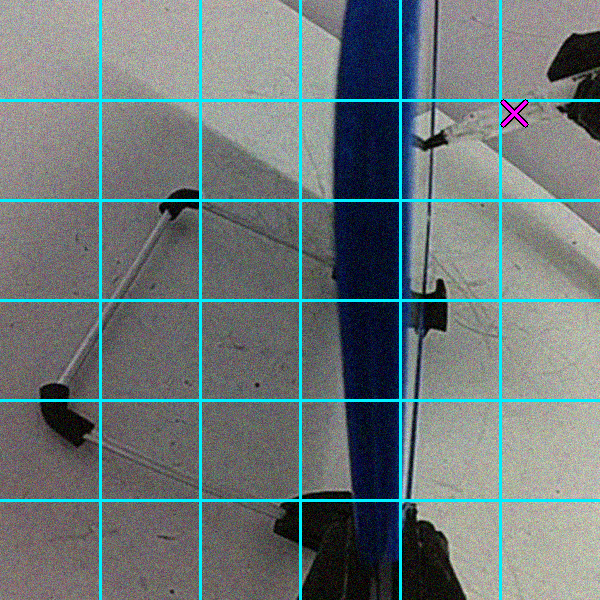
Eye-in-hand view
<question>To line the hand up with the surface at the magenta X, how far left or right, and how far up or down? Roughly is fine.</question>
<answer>Roughly 1 inch to the right and 2 inches up.</answer>
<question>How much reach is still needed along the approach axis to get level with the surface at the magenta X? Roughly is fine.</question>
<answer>4 inches more.</answer>
